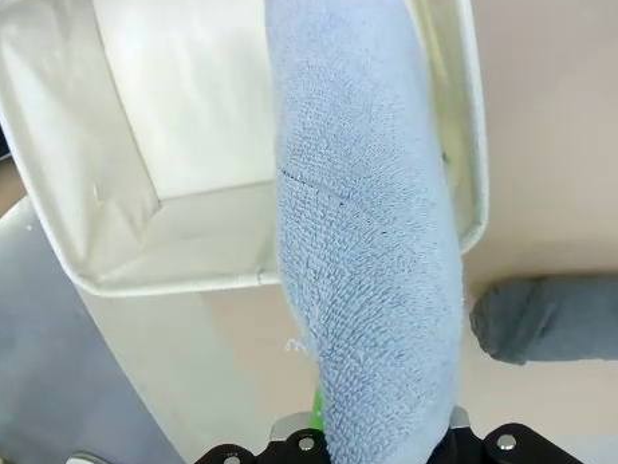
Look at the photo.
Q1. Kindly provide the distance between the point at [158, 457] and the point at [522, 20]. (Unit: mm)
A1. 2598 millimetres.

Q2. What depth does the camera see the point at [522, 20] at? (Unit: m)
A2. 0.318 metres.

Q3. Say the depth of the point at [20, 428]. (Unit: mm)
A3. 2477 millimetres.

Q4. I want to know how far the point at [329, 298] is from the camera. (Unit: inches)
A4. 4.3 inches.

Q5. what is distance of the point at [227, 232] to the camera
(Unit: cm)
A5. 36.2 centimetres.

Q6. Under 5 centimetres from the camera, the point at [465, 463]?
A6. No.

